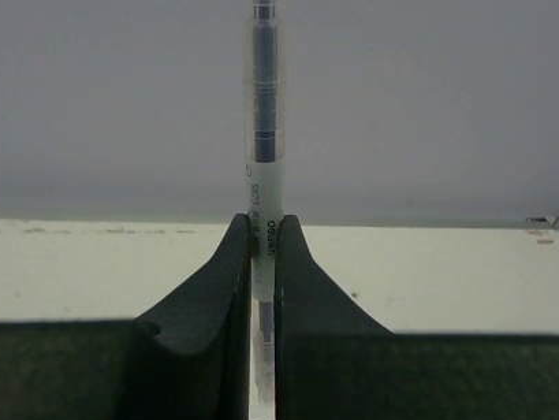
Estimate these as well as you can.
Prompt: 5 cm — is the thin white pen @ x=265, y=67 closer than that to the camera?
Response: No

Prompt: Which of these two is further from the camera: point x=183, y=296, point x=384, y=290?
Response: Point x=384, y=290

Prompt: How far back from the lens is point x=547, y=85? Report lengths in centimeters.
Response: 62.6 cm

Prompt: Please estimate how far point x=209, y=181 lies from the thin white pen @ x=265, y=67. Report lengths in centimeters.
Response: 48.7 cm

